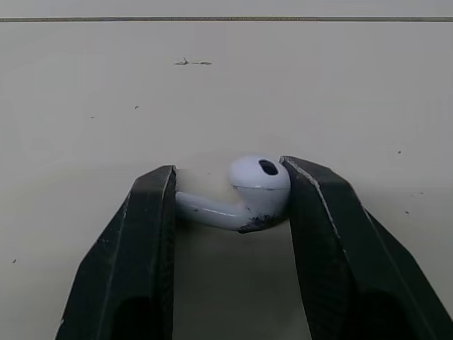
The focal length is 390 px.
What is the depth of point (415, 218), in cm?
9.7
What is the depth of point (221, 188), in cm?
10.2
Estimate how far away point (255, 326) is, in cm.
8.4
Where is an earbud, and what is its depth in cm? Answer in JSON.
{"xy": [260, 180], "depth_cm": 8.9}
